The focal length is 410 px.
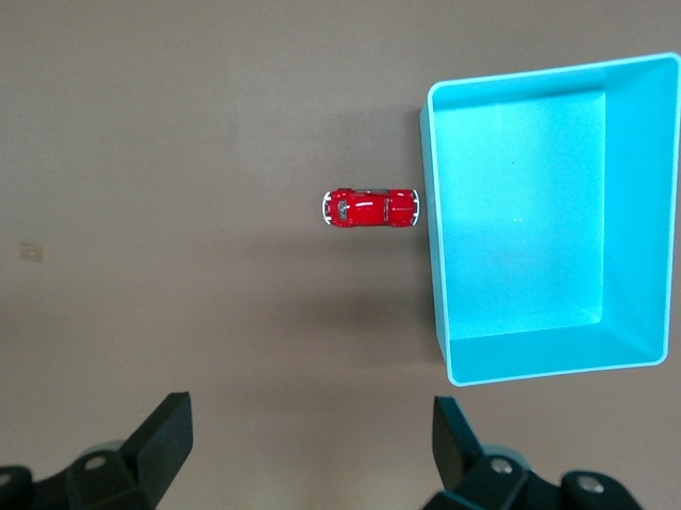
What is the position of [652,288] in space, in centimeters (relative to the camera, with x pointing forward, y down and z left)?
(44.8, 3.5, -34.0)

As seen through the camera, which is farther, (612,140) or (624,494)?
(612,140)

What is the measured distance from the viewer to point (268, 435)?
1.913ft

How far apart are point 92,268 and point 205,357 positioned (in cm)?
18.9

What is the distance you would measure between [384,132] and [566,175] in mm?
231

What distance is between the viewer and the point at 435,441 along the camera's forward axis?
0.469 ft

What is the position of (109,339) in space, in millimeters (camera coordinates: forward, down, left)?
(556, 113, 318)

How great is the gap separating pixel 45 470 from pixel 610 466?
82.2 cm

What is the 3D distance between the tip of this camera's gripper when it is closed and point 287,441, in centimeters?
47.3

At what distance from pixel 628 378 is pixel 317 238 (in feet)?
1.53

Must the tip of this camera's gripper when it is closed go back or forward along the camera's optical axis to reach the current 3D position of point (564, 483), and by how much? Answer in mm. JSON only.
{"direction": "back", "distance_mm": 66}

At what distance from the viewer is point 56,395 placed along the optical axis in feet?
1.88

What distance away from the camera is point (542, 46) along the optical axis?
0.48 metres

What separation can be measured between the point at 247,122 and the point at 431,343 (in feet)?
1.21

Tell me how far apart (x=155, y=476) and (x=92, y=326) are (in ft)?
1.70

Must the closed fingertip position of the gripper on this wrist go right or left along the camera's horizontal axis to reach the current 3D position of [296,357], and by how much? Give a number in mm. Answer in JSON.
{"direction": "left", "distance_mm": 53}

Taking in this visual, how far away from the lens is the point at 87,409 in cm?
57.8

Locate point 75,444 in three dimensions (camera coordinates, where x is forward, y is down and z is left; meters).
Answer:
(0.589, 0.272, 0.388)

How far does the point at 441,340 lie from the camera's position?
50.1 centimetres

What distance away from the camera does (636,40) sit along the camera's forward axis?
0.47 m

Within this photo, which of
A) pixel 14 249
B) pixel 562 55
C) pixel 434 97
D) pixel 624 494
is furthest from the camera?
pixel 14 249

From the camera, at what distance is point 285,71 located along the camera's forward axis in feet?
1.59

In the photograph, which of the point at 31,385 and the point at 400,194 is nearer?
the point at 400,194

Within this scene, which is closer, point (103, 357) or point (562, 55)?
point (562, 55)

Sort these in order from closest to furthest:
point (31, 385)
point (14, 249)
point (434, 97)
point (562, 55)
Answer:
point (434, 97) < point (562, 55) < point (14, 249) < point (31, 385)

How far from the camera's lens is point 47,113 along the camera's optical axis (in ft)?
1.63

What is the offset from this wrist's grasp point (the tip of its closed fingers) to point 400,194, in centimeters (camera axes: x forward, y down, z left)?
(32.6, -13.3, -7.9)
